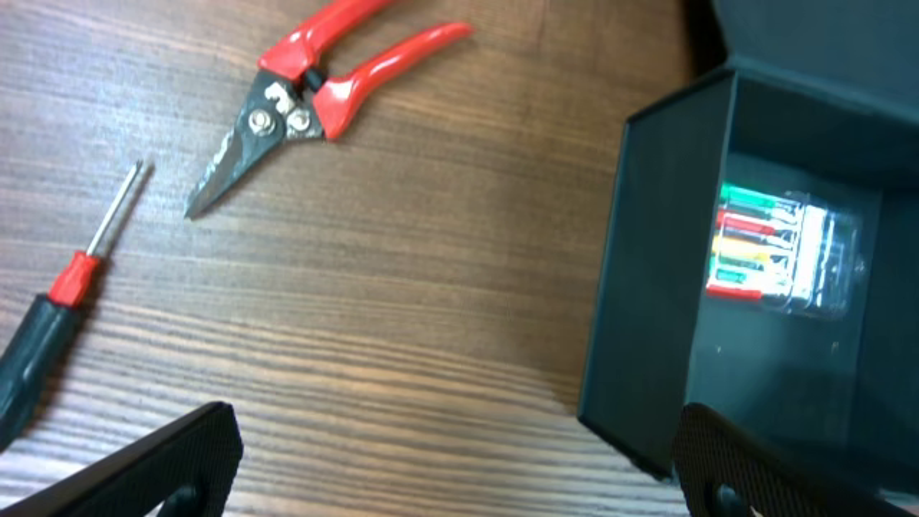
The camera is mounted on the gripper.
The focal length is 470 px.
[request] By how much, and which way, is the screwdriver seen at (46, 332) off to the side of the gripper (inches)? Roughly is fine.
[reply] left by 7
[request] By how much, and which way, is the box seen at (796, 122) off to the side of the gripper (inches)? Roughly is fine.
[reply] right by 7
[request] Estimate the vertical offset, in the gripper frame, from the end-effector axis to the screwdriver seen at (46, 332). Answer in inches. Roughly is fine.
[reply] down by 2
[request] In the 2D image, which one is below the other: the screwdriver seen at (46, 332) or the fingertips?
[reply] the fingertips
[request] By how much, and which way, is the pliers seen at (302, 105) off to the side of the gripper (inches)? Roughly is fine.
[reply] left by 3
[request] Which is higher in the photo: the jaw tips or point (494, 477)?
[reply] the jaw tips
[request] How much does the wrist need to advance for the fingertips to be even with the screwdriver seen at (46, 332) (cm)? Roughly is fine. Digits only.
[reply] 10
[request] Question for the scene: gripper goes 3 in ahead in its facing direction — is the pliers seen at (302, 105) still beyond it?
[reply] yes
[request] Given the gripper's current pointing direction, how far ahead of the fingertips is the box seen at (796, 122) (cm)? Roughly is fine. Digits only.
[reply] 17
